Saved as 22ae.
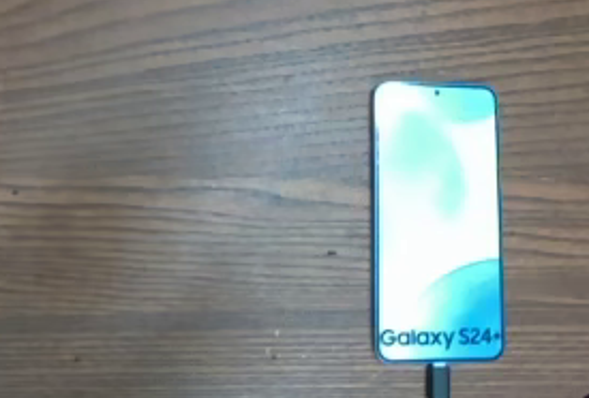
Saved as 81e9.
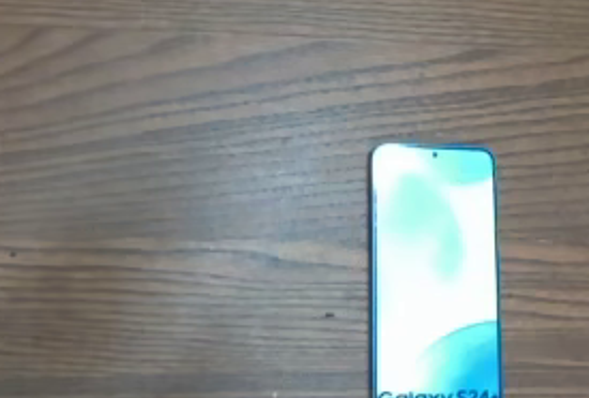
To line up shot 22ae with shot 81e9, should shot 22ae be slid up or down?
Down.
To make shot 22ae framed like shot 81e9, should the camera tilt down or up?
Up.
